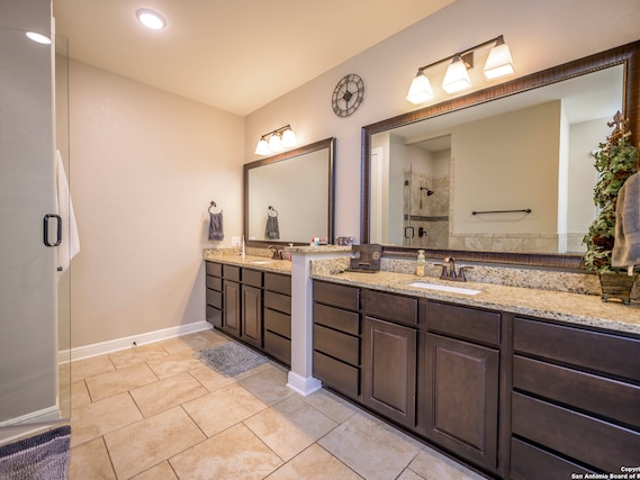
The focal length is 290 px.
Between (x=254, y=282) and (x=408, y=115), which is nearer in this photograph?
(x=408, y=115)

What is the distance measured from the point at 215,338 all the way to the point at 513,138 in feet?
10.6

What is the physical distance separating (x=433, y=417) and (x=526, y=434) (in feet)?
1.37

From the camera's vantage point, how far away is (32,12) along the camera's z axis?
171 cm

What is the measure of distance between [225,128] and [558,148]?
11.0ft

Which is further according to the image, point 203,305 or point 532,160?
point 203,305

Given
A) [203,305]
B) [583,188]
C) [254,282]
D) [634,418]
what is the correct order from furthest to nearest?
[203,305] > [254,282] > [583,188] > [634,418]

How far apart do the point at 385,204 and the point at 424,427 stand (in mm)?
1539

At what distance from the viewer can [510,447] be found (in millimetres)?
1321

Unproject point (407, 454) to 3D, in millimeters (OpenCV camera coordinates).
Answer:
(464, 1152, 1565)

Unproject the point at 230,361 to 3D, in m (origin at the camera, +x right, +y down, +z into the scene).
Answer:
(-0.84, 1.12, 2.61)

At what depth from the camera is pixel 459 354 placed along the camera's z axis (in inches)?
57.4

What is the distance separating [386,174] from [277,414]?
194 cm

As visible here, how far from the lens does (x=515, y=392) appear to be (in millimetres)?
1300

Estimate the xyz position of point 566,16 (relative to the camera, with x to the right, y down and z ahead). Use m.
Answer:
(1.34, -1.22, 1.63)

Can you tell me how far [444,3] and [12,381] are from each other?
3.69m

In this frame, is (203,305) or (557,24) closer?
(557,24)

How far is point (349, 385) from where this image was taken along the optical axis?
6.38 ft

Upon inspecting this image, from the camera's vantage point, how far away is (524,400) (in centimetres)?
128

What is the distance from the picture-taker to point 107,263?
278 cm

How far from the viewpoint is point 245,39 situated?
231cm

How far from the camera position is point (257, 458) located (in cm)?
151

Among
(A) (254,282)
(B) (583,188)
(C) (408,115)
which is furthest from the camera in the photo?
(A) (254,282)
